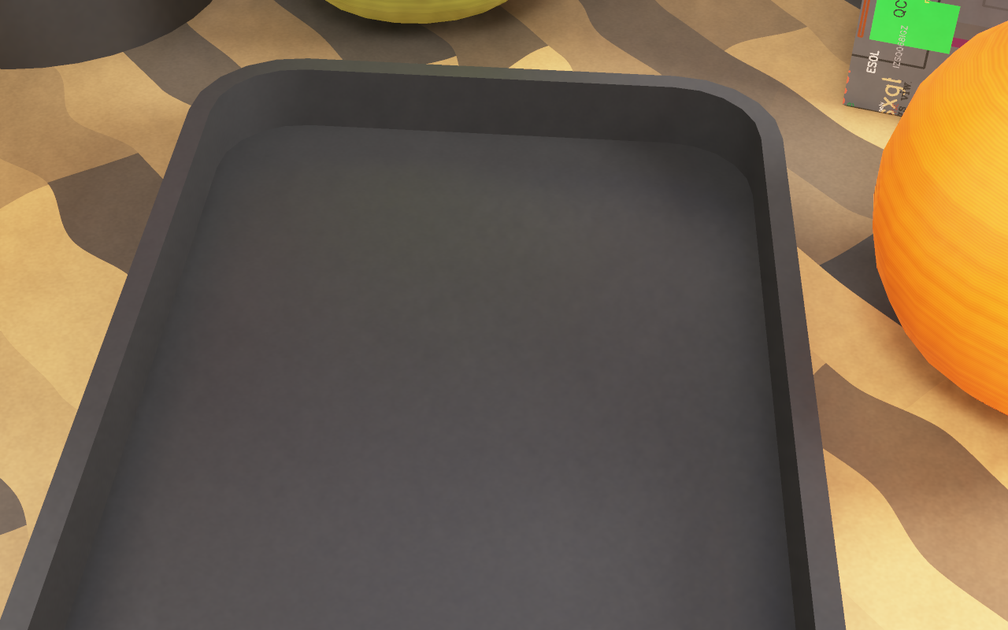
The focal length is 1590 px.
Q: If I'm looking through this camera, how far away is the spot at (760, 172)? Measure in cm. Roughly is fine. Number only.
A: 31
Q: If I'm looking through this camera, how far away is the spot at (213, 435)? Measure in cm. Roughly is fine. Number only.
A: 26
Q: If I'm looking through this camera, how far away is the spot at (464, 336)? Measure in cm. Roughly is fine. Number only.
A: 28
Q: If I'm looking through this camera, how far away is the spot at (560, 90)? Measure in cm. Roughly is fine. Number only.
A: 32
Q: If I'm looking through this camera, how far away is the spot at (899, 141)? Measure in cm. Roughly is fine. Number only.
A: 26
Q: If I'm looking through this camera, how far away is the spot at (541, 306)? Measure in cm. Roughly is fine. Number only.
A: 29
Q: In three-dimensional space, how far apart are the spot at (899, 141) and the spot at (46, 440)? Measure in cm. Roughly is fine. Number only.
A: 15
